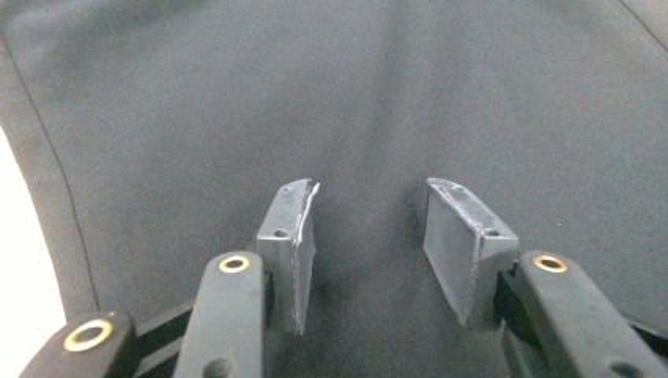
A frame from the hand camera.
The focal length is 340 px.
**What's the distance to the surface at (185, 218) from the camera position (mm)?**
117 mm

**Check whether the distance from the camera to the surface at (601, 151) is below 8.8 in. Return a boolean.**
True

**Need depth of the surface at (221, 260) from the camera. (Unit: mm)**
71 mm

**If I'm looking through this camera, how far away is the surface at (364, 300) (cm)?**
10.4 cm

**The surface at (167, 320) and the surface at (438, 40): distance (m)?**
0.160 m

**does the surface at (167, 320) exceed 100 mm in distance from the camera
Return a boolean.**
False

